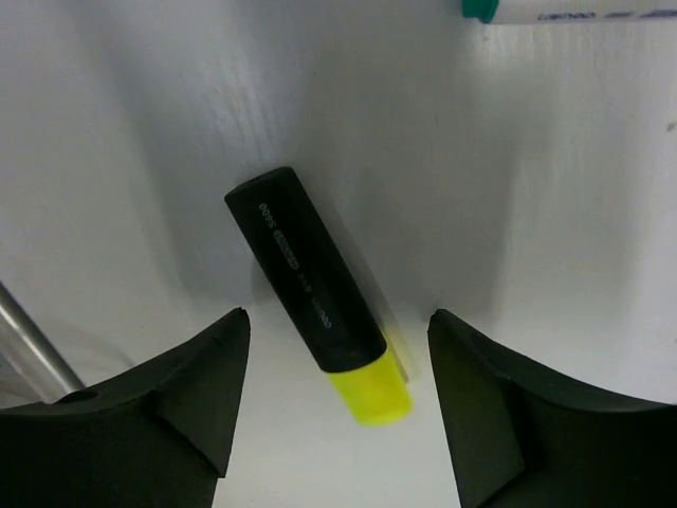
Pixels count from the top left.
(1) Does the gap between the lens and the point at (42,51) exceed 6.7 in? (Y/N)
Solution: N.
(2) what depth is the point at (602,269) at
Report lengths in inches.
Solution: 5.2
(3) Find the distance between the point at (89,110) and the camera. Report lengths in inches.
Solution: 4.8
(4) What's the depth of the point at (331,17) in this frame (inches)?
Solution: 4.0
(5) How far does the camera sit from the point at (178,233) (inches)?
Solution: 5.6
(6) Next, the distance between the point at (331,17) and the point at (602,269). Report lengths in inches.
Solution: 4.3
